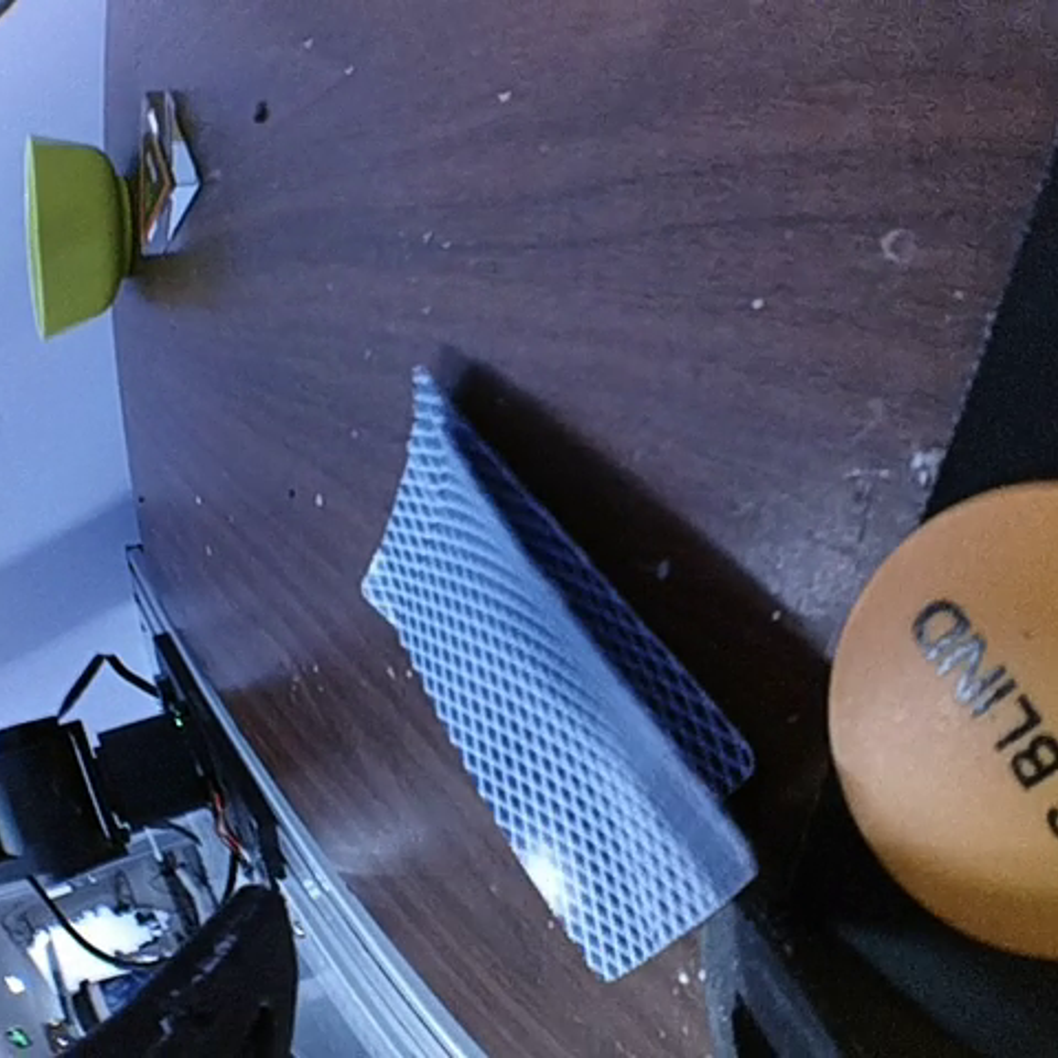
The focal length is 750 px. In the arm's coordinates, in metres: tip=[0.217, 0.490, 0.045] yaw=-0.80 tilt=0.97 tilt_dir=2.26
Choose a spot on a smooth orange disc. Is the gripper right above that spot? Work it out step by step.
Smooth orange disc: pixel (1006, 717)
Going straight down, the gripper lands at: (608, 864)
Error right in the image ≈ 0.045 m
Error up in the image ≈ 0.046 m
Image right, in the arm's axes = (cos(yaw), sin(yaw)) = (cos(-0.80), sin(-0.80)) = (0.697, -0.717)
Image up, in the arm's axes = (-sin(yaw), cos(yaw)) = (0.717, 0.697)
Move = error right × image right + error up × image up = 0.045 × (0.697, -0.717) + 0.046 × (0.717, 0.697) = (0.064, 0.000) m
Target = tip + move = (0.217, 0.490) + (0.064, 0.000) = (0.281, 0.490) m
Length of the move = √(0.064² + 0.000²) = 0.064 m
Lined up (within 0.02 m)? 0.064 ≥ 0.02, so no
